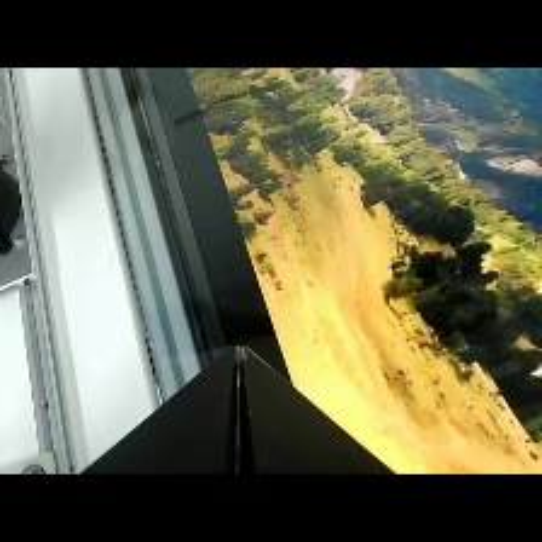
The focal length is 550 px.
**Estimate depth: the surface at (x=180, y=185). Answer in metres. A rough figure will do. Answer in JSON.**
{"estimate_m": 0.54}

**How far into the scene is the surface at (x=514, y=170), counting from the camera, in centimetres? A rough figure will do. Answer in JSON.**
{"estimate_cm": 43}

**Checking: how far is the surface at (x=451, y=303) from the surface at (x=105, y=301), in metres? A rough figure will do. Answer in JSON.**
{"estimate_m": 0.30}

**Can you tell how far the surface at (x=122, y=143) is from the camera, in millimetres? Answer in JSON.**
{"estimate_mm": 583}

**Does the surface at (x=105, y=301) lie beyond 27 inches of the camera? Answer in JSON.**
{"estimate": false}

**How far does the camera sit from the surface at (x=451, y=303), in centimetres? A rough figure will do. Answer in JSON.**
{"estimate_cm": 40}

